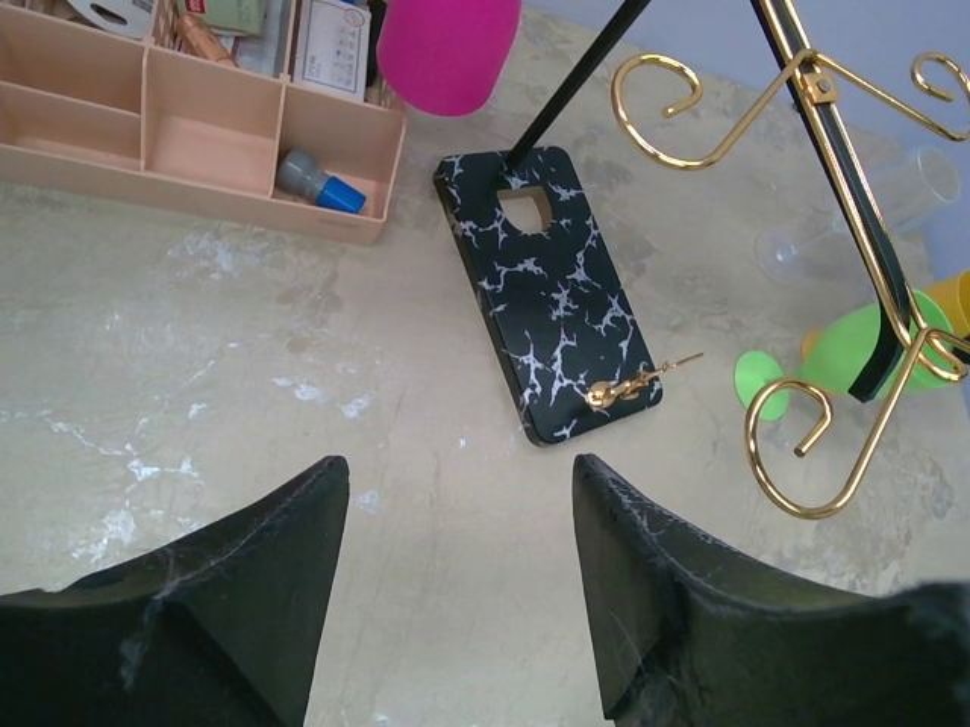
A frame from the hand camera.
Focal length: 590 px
Which way to the pink bowl at 443,49 from the tool tip, left or right? Answer: Left.
Is the desk organiser at 112,117 on the left or right of the gripper as seen in the photo? Answer: Left.
How far forward of the tool tip is the desk organiser at 112,117, along the tool axis? Roughly is fine. Spell it out. Answer: Eleven inches.
